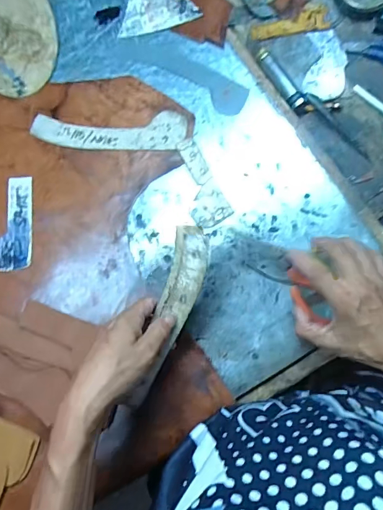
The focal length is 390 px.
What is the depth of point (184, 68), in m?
0.544
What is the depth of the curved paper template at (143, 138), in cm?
52.7
